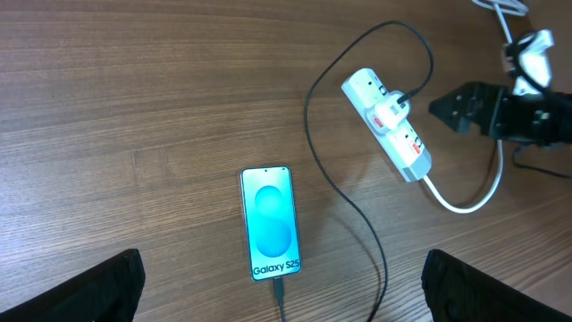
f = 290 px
Query: Does the phone at [264, 182] lie closer than 0.2 metres to the tips of the claw? Answer in JSON.
Result: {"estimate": false}
